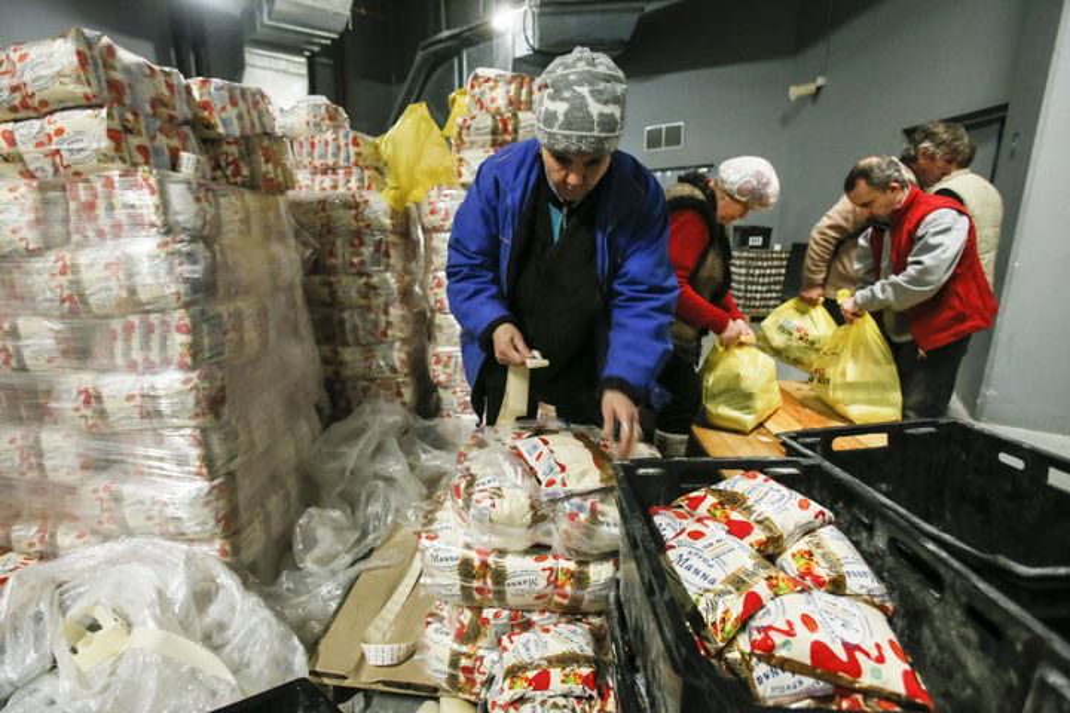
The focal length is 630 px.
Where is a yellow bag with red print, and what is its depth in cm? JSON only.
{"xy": [859, 375], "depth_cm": 227.0}
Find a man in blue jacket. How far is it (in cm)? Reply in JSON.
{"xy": [565, 259], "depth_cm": 160.3}
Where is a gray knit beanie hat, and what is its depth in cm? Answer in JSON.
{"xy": [580, 103], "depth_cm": 140.8}
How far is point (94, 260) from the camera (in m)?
1.621
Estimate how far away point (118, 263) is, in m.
1.617
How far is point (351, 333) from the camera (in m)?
2.700
